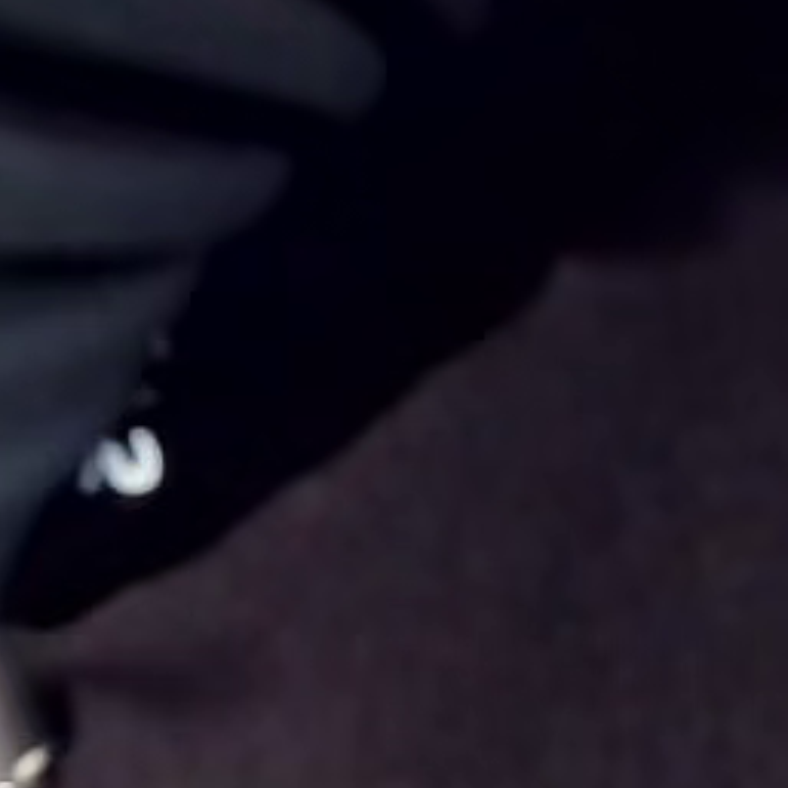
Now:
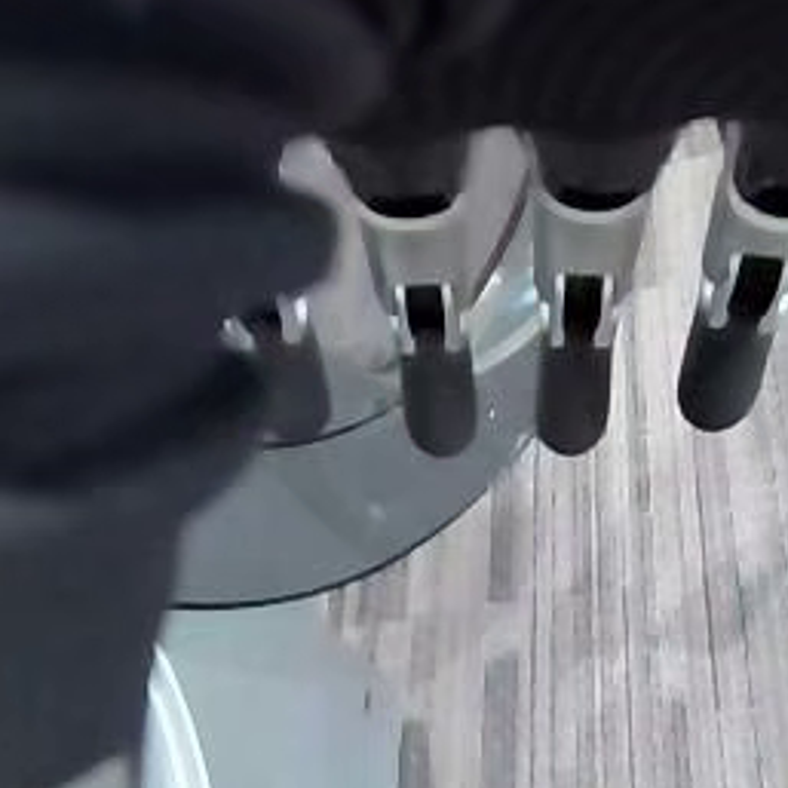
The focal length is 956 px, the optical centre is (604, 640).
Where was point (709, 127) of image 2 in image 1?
moved
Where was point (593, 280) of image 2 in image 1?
moved
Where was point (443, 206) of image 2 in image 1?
moved
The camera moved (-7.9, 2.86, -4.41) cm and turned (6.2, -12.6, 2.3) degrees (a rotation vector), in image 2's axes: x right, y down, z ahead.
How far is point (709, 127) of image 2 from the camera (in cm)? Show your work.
Match in image 1: it moved, so can't triangulate
Estimated depth ≈ 7.8 cm
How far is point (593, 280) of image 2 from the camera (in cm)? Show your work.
Match in image 1: it moved, so can't triangulate
Estimated depth ≈ 15.7 cm
